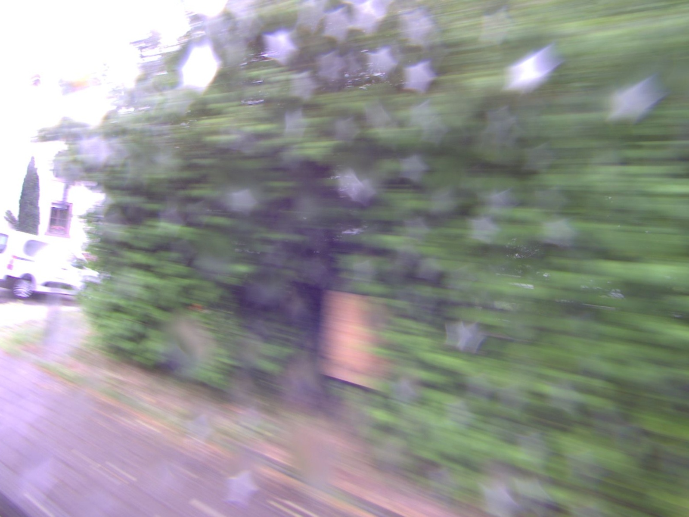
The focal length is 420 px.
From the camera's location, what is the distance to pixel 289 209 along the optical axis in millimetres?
3707

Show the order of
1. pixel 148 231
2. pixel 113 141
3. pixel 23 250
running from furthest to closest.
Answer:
pixel 23 250 > pixel 148 231 > pixel 113 141

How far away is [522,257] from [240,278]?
87.4 inches

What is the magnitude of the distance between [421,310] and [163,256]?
2.41m

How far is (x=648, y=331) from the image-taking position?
7.23ft

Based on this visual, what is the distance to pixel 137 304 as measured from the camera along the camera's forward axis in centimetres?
398

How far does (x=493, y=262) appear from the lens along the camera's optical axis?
2680 mm

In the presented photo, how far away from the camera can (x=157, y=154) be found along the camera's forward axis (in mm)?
3804

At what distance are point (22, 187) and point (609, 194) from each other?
25.3 m

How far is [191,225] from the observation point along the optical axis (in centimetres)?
405

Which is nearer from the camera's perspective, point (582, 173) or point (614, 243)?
point (582, 173)

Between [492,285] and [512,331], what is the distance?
0.28 meters

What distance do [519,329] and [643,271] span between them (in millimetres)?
767

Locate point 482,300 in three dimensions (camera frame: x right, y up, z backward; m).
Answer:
(0.89, -0.27, -2.79)

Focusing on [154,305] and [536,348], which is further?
[154,305]

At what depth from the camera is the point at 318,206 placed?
3.68 meters

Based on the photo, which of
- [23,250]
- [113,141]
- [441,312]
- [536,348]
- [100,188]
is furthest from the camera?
[23,250]

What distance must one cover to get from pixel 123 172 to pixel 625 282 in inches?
150

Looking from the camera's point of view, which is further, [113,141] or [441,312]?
[113,141]

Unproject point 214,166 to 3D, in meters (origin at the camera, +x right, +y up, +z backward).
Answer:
(-1.12, 0.75, -3.61)

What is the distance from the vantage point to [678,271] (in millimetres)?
2218

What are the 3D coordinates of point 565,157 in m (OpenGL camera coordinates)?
(1.32, 0.59, -2.65)

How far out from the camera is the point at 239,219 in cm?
386
